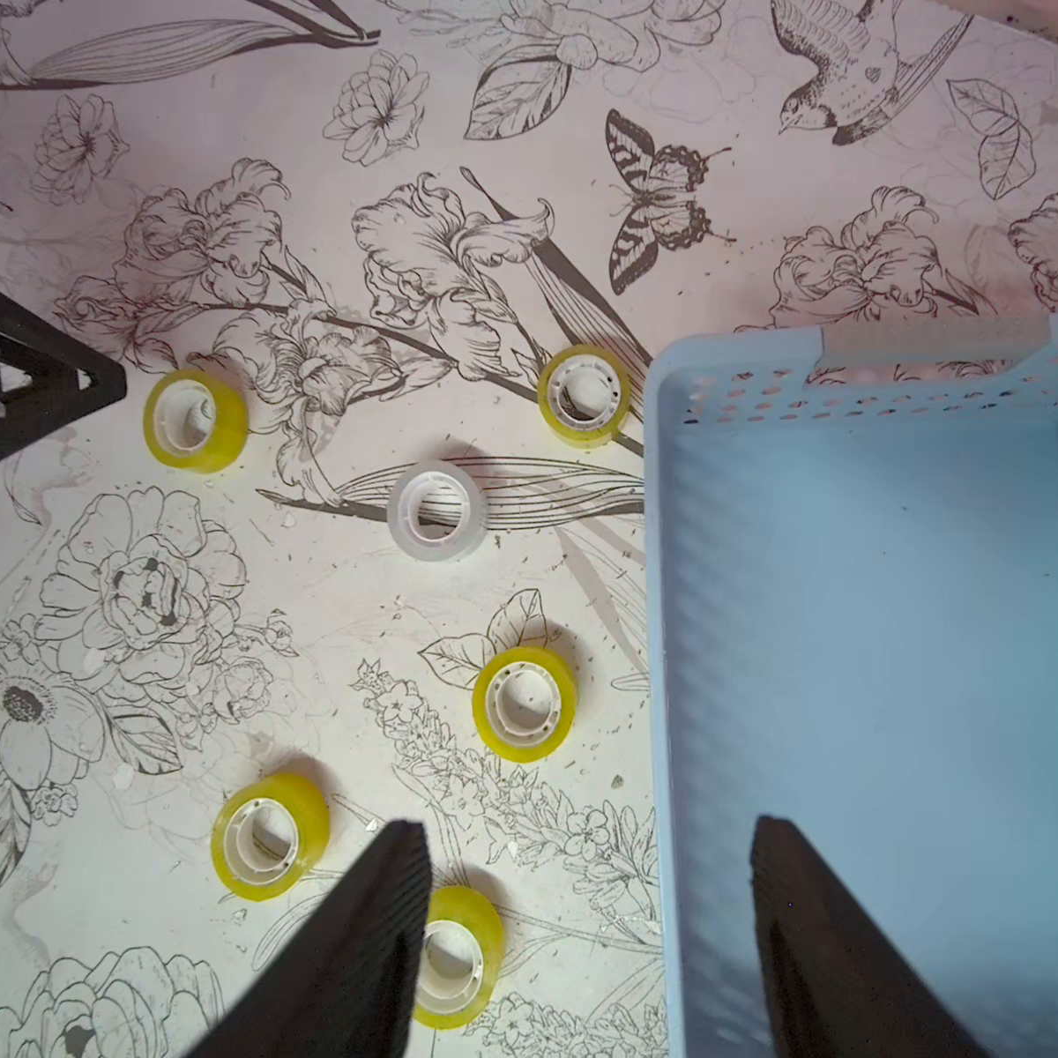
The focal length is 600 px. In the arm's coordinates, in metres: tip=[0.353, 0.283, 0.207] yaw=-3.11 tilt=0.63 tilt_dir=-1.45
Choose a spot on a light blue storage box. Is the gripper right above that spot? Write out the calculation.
Light blue storage box: pixel (858, 640)
Going straight down, the gripper lands at: (616, 701)
Error right in the image ≈ 0.115 m
Error up in the image ≈ 0.027 m
Image right, in the arm's axes = (cos(yaw), sin(yaw)) = (cos(-3.11), sin(-3.11)) = (-1.000, -0.032)
Image up, in the arm's axes = (-sin(yaw), cos(yaw)) = (0.032, -1.000)
Move = error right · image right + error up · image up = 0.115 · (-1.000, -0.032) + 0.027 · (0.032, -1.000) = (-0.114, -0.031) m
Target = tip + move = (0.353, 0.283) + (-0.114, -0.031) = (0.239, 0.252) m
Distance to move = √((-0.114)² + (-0.031)²) = 0.118 m
Lined up (within 0.02 m)? 0.118 ≥ 0.02, so no
